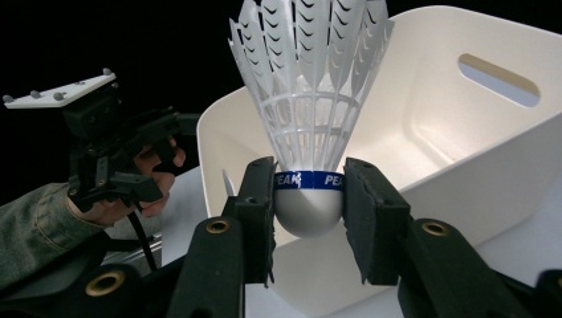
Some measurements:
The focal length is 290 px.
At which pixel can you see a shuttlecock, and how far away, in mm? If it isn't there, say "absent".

x=309, y=100, 78 mm

